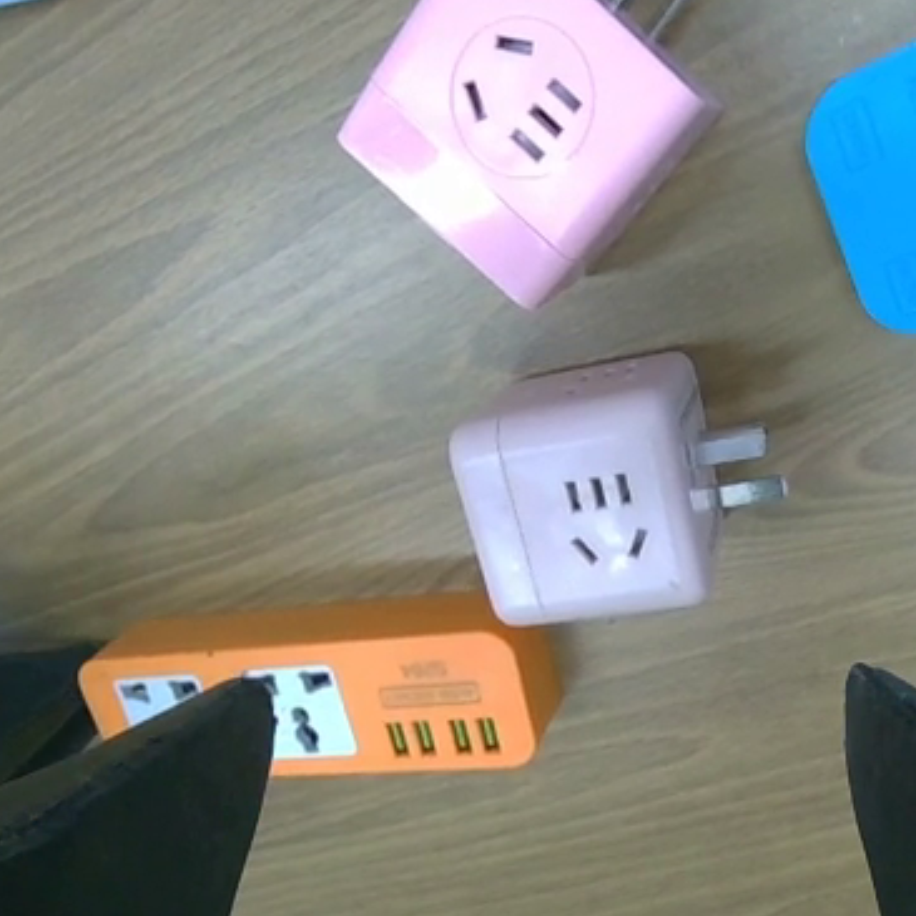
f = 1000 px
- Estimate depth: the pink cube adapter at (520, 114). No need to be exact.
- Approximately 21 cm.
